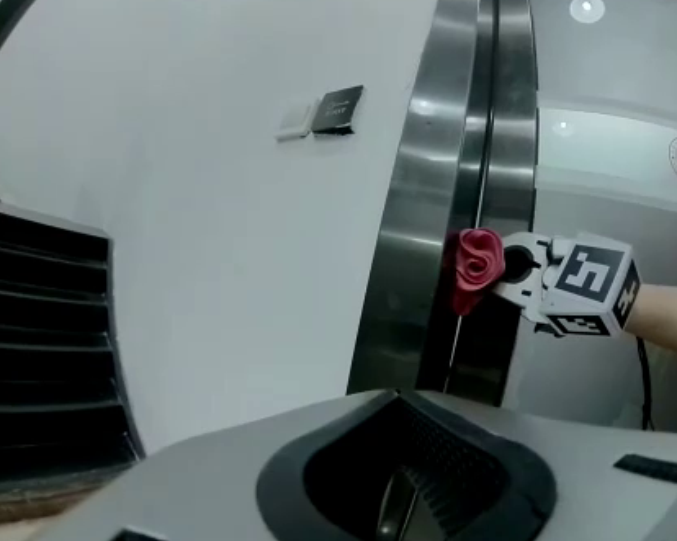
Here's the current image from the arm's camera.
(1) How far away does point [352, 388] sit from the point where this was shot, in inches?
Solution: 10.5 inches.
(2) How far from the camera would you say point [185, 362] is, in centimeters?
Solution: 61.6 centimeters.
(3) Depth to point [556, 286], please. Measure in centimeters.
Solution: 16.9 centimeters.
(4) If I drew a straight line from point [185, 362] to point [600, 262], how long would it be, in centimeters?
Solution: 82.3 centimeters.
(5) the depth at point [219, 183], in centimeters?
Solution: 60.6 centimeters.
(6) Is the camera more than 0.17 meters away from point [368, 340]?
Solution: Yes.
